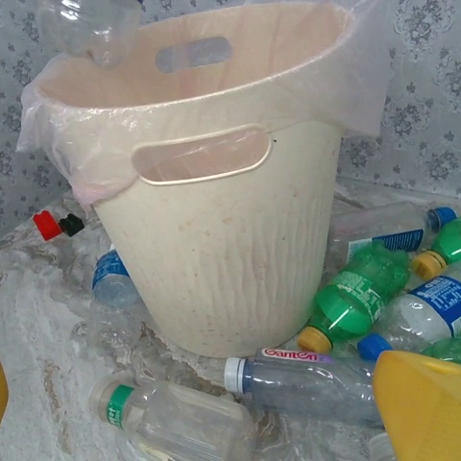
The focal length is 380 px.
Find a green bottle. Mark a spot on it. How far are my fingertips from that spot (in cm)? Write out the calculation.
Where the fingertips would meet: pixel (189, 373), depth ≈ 9.3 cm
Green bottle: pixel (350, 303), depth ≈ 37.4 cm
Forward = object depth − fingertip depth = 37.4 − 9.3 = 28.1 cm
Right of the fingertips ≈ 16.4 cm
Down from the fingertips ≈ 3.7 cm
Straight-line distance = √(forward² + right² + down²) = √(28.1² + 16.4² + 3.7²) = 32.7 cm
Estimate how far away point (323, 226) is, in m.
0.342
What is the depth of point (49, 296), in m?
0.549
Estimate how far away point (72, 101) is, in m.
0.354
